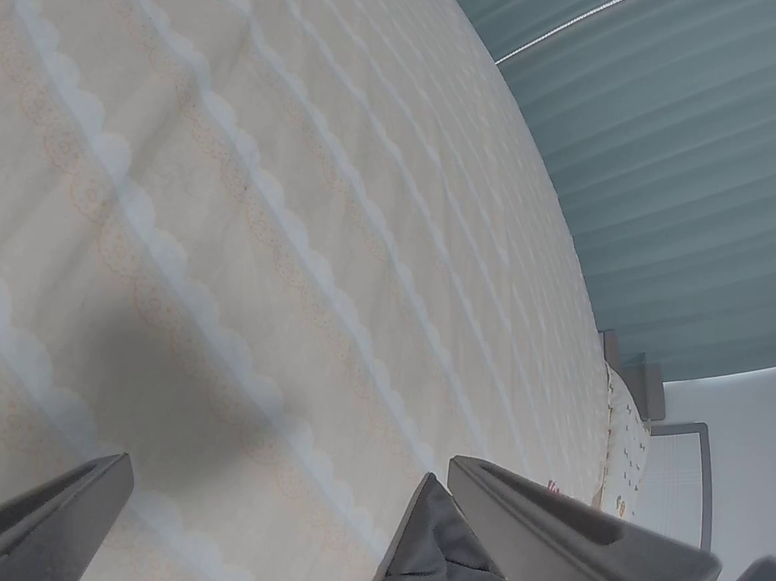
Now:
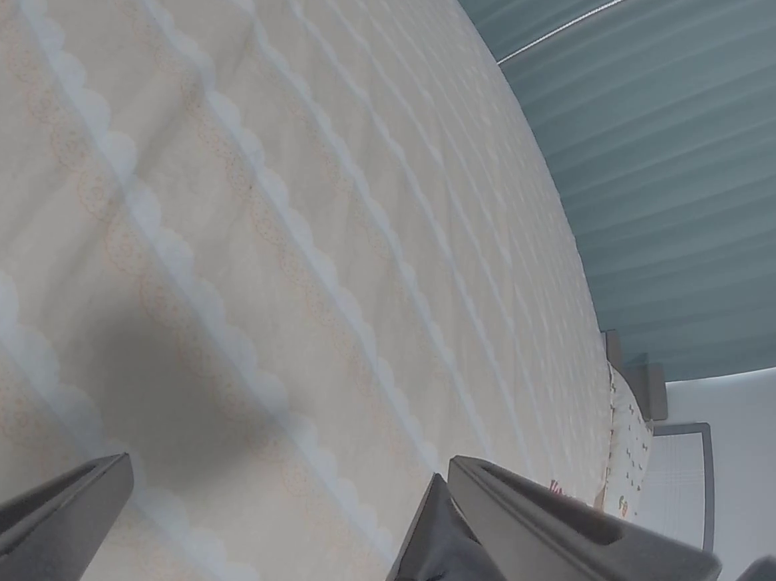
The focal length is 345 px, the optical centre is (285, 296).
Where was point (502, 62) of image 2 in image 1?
[500, 62]
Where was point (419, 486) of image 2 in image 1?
[412, 487]
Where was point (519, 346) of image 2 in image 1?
[516, 347]
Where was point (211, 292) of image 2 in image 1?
[206, 294]
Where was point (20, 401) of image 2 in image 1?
[14, 404]
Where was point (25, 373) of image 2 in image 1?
[19, 376]
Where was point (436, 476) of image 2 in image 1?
[429, 476]
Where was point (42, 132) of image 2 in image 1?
[35, 134]
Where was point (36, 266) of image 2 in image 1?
[29, 268]
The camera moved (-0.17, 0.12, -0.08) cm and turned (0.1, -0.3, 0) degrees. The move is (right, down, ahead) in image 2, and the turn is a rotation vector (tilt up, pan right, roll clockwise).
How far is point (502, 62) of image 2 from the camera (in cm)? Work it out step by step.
In image 1: (500, 62)
Lens distortion: too large to triangulate
Estimated depth ≈ 100.9 cm
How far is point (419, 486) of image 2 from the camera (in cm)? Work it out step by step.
In image 1: (412, 487)
Lens distortion: too large to triangulate
Estimated depth ≈ 23.5 cm
